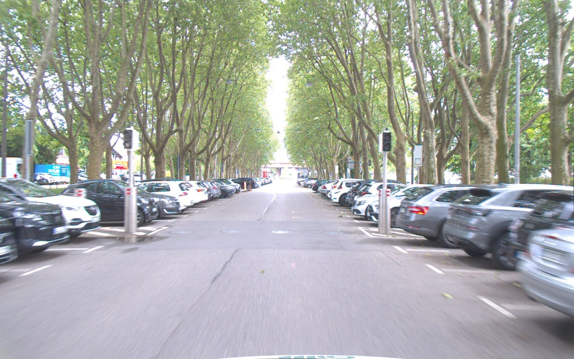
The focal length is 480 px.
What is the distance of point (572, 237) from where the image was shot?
4.71 meters

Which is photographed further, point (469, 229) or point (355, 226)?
point (355, 226)

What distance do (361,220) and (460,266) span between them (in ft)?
32.8

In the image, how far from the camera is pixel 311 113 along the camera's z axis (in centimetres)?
5330

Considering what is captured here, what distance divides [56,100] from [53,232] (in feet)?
126

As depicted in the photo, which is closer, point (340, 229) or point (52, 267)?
point (52, 267)

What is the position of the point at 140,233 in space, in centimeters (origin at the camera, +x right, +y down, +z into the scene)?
(-436, 157, 1396)

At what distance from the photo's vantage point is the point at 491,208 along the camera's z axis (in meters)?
8.40

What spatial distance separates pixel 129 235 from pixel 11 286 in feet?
21.5

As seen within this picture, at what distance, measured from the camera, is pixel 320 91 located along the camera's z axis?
60056 mm

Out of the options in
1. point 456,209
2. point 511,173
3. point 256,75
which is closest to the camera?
point 456,209

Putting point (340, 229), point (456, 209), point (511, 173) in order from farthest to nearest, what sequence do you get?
point (511, 173)
point (340, 229)
point (456, 209)

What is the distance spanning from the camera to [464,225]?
9440mm

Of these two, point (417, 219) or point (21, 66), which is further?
point (21, 66)

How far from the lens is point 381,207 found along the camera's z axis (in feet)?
47.3

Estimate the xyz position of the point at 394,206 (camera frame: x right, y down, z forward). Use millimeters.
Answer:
(3467, 960, 16235)

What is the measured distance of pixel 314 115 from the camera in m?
62.0

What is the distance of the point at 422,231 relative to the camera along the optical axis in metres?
11.7

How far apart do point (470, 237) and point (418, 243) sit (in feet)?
9.45

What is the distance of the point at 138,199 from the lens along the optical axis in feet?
47.5

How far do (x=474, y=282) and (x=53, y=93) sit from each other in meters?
43.3

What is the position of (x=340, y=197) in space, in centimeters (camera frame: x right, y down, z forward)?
(296, 122, 2904)

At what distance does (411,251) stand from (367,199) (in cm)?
852
